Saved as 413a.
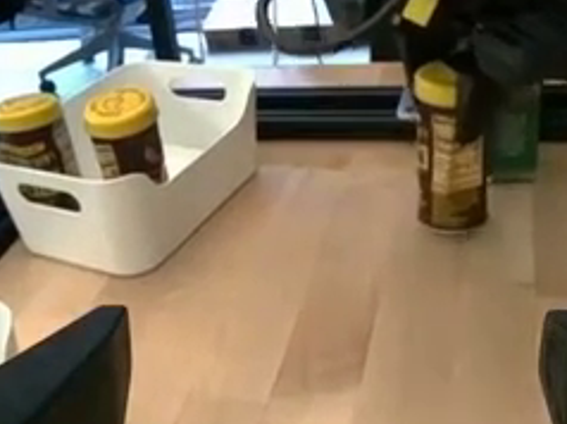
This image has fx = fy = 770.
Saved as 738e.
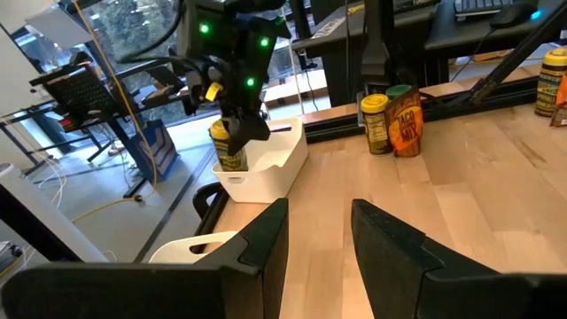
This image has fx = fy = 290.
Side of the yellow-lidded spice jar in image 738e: right.
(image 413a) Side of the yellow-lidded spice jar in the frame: left.
